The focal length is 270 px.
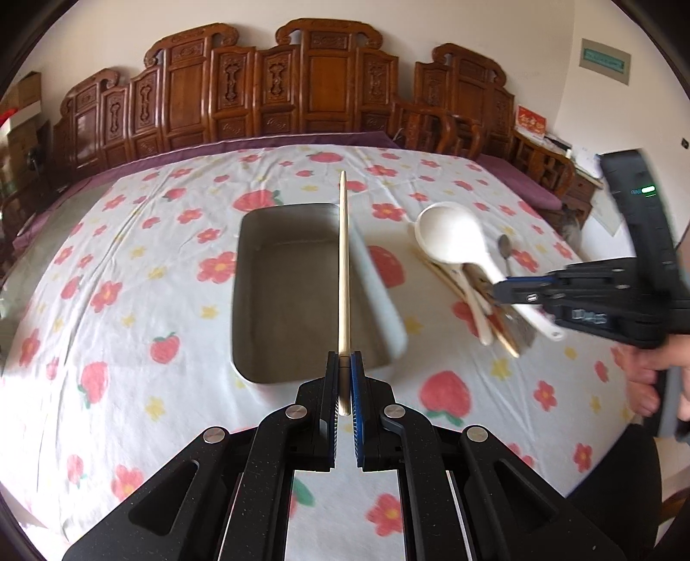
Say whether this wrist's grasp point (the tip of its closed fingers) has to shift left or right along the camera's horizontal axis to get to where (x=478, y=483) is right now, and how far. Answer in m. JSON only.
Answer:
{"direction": "right", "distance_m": 0.034}

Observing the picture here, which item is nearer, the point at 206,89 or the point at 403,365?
the point at 403,365

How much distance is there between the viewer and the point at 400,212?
40.0 cm

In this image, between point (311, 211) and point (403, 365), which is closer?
point (403, 365)

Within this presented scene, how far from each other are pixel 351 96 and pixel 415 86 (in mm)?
354

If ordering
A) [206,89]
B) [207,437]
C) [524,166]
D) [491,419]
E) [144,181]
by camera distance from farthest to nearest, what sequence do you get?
[524,166]
[206,89]
[144,181]
[491,419]
[207,437]

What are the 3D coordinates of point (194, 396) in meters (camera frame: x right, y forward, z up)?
(-0.125, 0.184, -0.086)

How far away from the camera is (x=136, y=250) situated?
0.974 feet

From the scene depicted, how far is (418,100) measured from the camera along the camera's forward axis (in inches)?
42.07

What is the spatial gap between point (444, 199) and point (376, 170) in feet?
0.527

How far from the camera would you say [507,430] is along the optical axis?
0.182 m

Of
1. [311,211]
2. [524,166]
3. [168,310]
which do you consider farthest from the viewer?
[524,166]

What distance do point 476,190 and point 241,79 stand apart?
1149 millimetres

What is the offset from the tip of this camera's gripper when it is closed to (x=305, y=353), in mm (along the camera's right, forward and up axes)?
(-33, 94, -17)

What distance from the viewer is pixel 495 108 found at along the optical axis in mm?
1096

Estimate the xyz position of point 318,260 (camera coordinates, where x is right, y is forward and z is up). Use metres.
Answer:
(-0.030, 0.305, 0.038)

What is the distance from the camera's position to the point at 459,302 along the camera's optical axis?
281 millimetres

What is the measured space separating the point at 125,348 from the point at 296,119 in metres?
1.220

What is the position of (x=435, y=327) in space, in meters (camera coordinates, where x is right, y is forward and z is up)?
(0.092, 0.255, -0.034)

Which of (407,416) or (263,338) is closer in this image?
(407,416)

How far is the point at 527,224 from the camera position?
0.453 metres

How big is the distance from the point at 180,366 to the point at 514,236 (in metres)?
0.531

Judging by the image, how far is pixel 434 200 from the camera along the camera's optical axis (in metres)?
0.450

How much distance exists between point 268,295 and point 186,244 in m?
0.161

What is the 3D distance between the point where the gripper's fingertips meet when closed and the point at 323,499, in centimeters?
11.0

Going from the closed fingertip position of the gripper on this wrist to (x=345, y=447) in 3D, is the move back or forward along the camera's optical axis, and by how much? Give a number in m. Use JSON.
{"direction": "forward", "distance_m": 0.043}

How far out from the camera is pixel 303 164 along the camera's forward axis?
510 millimetres
